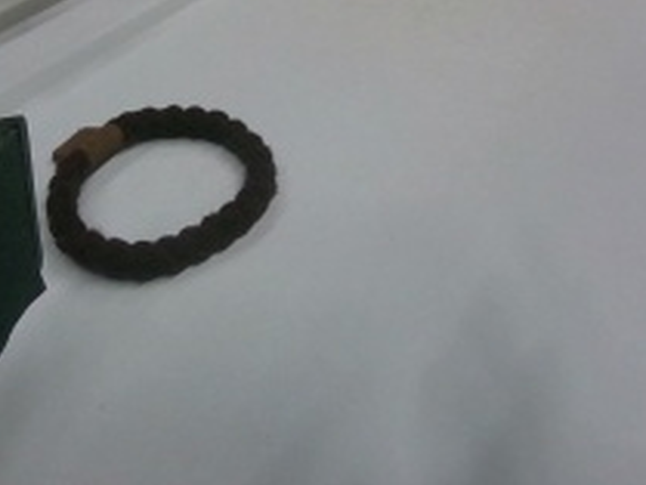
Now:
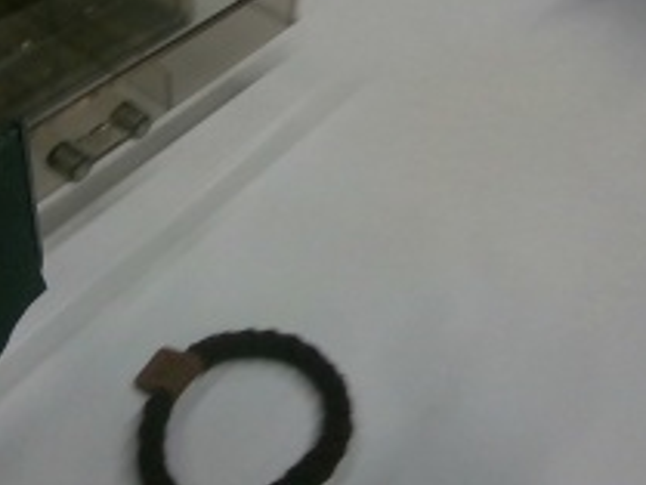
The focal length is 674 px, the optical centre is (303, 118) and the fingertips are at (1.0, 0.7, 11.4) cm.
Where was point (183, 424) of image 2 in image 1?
[101, 186]
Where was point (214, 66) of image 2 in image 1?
out of view
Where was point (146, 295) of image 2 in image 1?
[71, 87]
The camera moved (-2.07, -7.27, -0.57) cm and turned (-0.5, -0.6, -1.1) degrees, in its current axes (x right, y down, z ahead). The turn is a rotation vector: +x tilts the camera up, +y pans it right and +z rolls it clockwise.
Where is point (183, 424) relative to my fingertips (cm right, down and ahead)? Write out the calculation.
In image 1: (101, 186)
Lens distortion: small
Corrected for the turn = (101, 186) rotated by (0.5, 0.6, 1.1) degrees = (108, 176)
Shift in y = 176 - 424 = -248 px
Pixels from centre = 176 - 118 = 58 px
Depth = (focal length * move down - pixels from centre * move ahead) / shift = (674 * (-7.27) - 58 * (-0.57)) / (-248) = (-4899.98 - (-33.06)) / (-248) = -4866.92 / (-248) = 19.6 cm
Right of the camera = (x - centre x) * depth / focal length = (183 - 303) * 19.6 / 674 = -3.5 cm
Down from the camera = (y - centre y) * depth / focal length = (424 - 118) * 19.6 / 674 = 8.9 cm
Offset = (right, down, depth) - fingertips = (-3.5, 8.9, 19.6) - (1.0, 0.7, 11.4) = (-4.5, 8.2, 8.2) cm
Between the fingers? no
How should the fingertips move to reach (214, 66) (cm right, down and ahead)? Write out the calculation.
In image 1: out of view, so can't triangulate
Estimated depth ≈ 25.8 cm
Right of the camera = (x - centre x) * depth / focal length = (214 - 303) * 25.8 / 674 = -3.4 cm
Down from the camera = (y - centre y) * depth / focal length = (66 - 118) * 25.8 / 674 = -2.0 cm
Offset = (right, down, depth) - fingertips = (-3.4, -2.0, 25.8) - (1.0, 0.7, 11.4) = (-4.4, -2.7, 14.4) cm
Between the fingers? no
